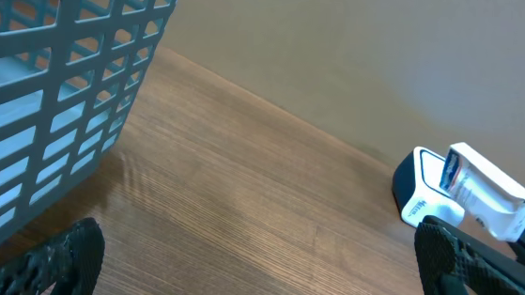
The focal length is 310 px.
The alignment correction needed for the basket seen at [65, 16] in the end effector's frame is 8.3 centimetres left and 5.8 centimetres up.
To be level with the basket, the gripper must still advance 6.5 centimetres.
